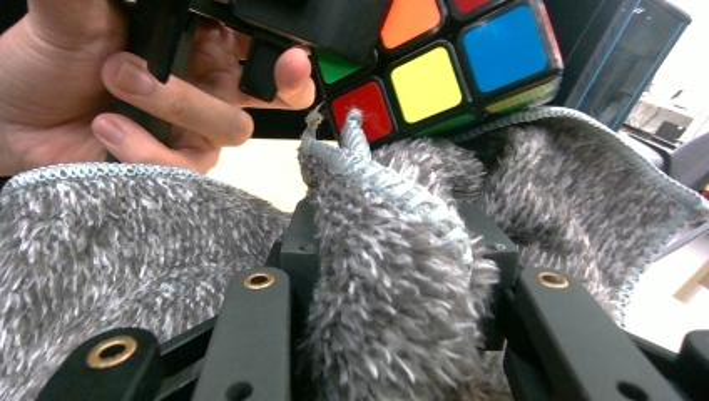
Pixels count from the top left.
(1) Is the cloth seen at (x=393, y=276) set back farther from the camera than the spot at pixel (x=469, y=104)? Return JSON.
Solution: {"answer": false}
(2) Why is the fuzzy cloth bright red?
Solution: It isn't red; it's grey.
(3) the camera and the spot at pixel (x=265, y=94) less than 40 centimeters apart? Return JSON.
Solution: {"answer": true}
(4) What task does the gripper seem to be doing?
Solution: Gripping or handling a fuzzy cloth
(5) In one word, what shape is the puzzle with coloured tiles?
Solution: Cube
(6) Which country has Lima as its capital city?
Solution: Peru
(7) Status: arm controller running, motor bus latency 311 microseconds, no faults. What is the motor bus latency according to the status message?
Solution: 311 microseconds
